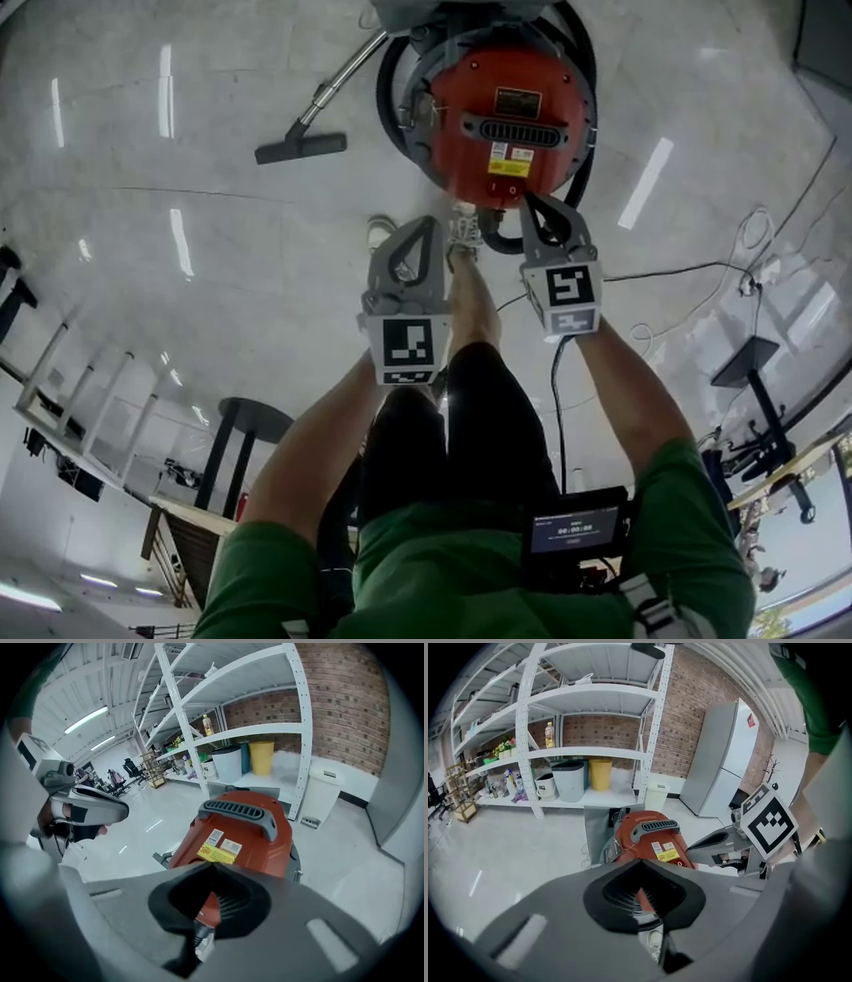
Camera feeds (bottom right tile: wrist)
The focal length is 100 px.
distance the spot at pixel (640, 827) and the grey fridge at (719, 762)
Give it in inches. about 46.1 inches
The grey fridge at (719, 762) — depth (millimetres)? about 819 millimetres
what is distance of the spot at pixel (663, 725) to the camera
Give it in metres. about 0.991 metres
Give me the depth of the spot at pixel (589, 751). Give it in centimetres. about 54.6 centimetres
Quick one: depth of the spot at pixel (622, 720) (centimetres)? about 90.9 centimetres
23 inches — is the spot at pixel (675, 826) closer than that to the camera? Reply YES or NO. YES
